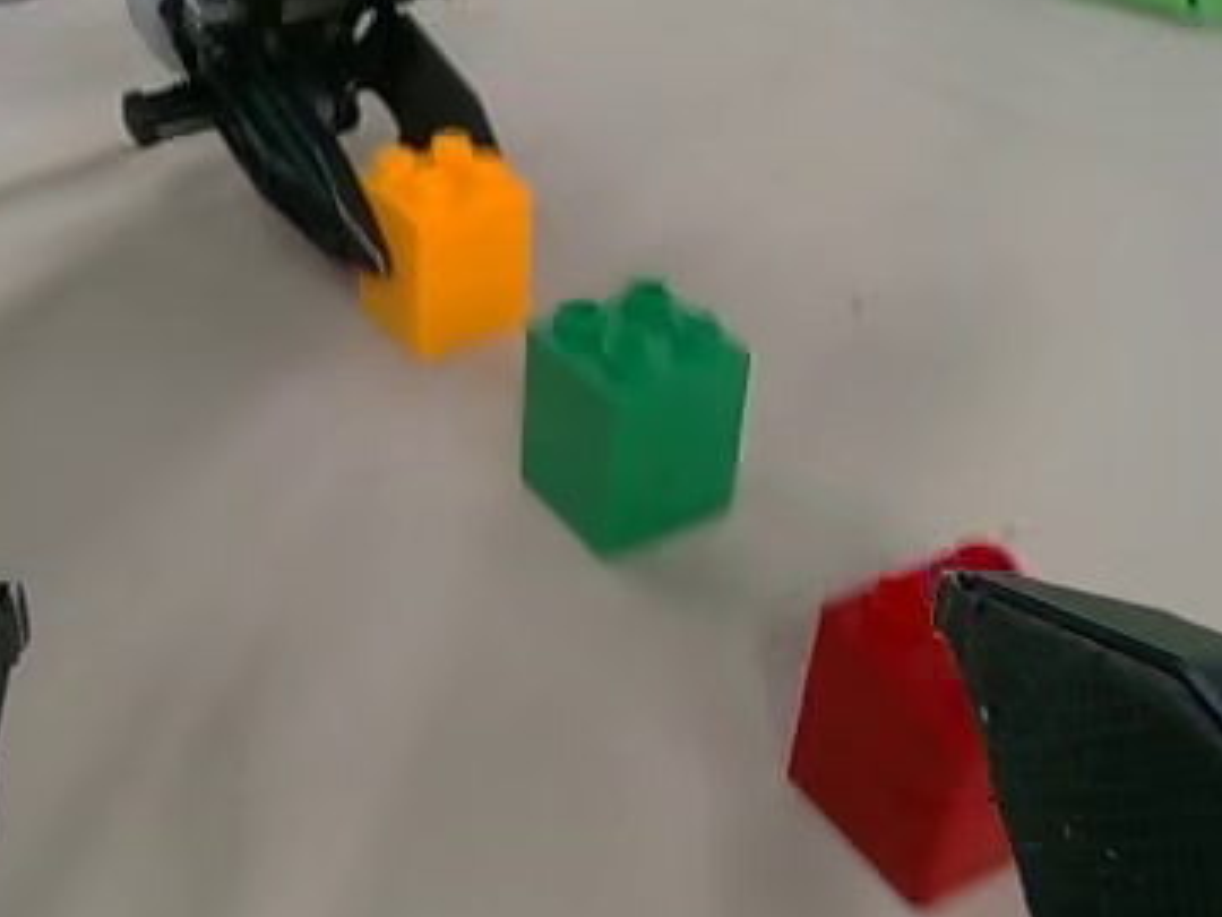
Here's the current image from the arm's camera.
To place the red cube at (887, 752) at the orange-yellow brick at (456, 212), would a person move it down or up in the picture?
Up
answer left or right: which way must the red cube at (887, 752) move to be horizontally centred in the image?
Left
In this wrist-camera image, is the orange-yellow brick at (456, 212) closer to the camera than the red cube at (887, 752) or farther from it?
Farther
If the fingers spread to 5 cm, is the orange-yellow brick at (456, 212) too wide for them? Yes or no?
No
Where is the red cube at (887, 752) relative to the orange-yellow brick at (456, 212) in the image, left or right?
Right
